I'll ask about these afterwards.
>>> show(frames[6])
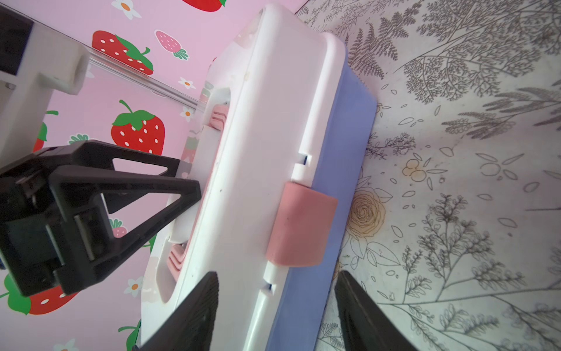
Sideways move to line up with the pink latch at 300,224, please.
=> For the pink latch at 300,224: 1.6 centimetres to the right.
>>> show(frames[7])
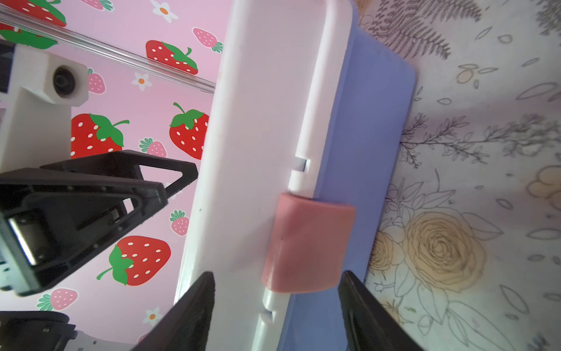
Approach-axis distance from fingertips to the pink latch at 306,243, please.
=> I'd say 1.4 centimetres.
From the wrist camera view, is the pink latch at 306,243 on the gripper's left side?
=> no
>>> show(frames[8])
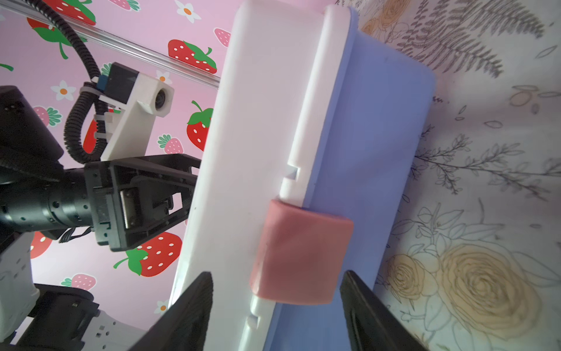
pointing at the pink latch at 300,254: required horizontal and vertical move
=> The move is 1.3 centimetres to the right and 0.9 centimetres up.
